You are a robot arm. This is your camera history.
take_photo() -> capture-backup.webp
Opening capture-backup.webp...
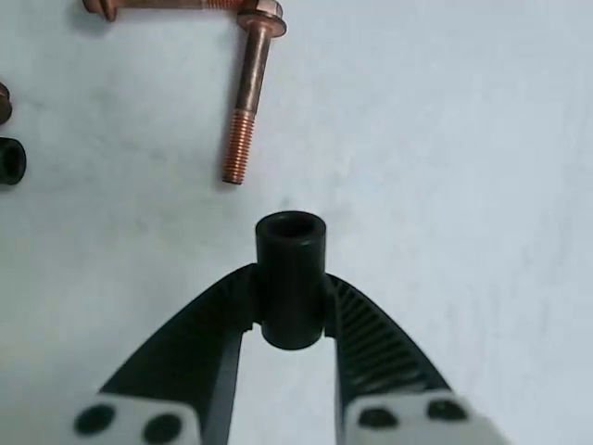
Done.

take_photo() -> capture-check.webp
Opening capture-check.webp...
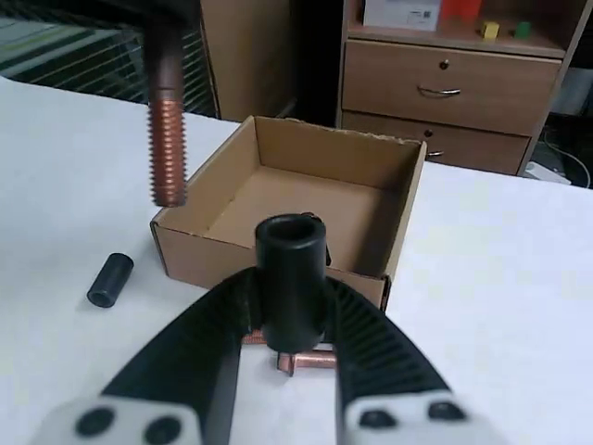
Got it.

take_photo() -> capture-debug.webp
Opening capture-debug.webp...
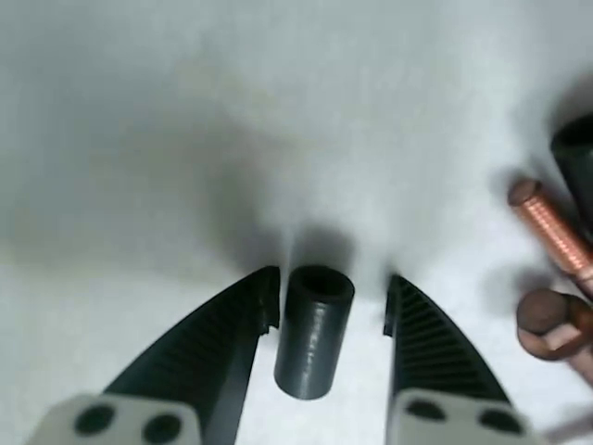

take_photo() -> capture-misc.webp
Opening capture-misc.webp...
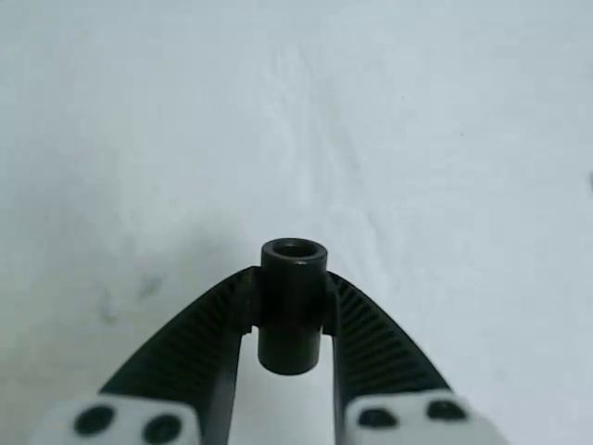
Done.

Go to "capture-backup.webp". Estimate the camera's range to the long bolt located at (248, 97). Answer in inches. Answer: 6.7 inches
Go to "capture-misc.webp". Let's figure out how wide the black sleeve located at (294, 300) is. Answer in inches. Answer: 0.8 inches
